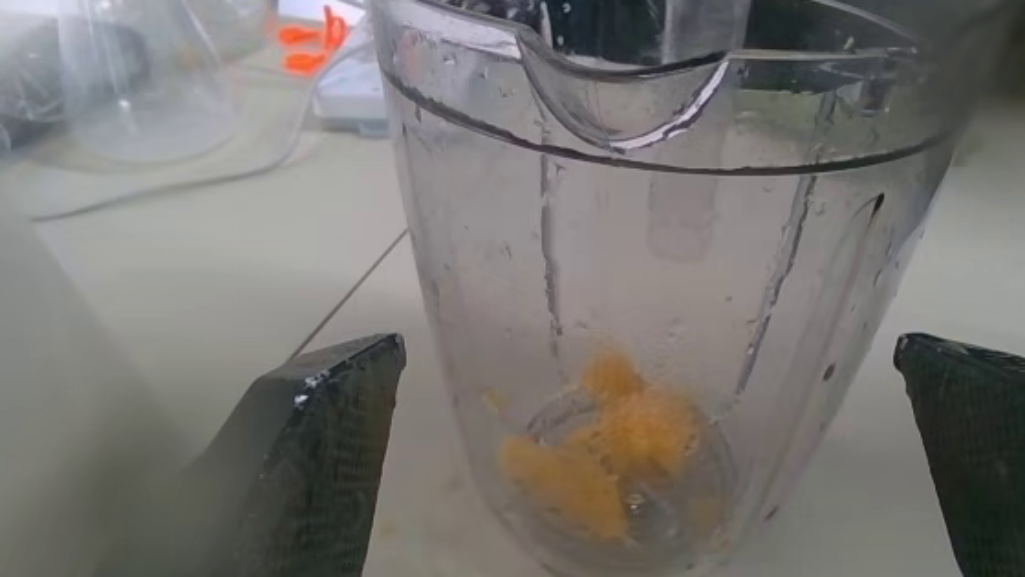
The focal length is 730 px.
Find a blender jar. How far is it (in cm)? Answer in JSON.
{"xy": [678, 119], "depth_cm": 9.7}
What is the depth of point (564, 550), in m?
0.204
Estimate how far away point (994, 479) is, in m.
0.077
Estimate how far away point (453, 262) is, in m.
0.139
